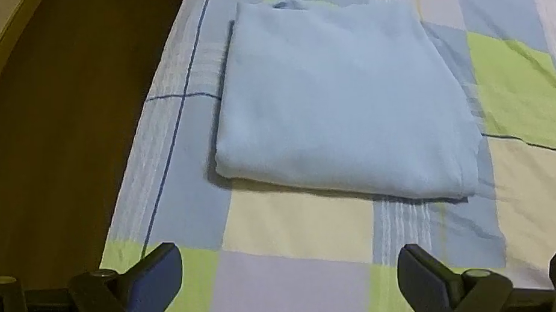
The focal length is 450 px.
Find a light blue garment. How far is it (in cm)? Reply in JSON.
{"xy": [334, 98], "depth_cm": 48.9}
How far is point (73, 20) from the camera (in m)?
1.55
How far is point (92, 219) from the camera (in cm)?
118.6
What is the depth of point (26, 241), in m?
1.14
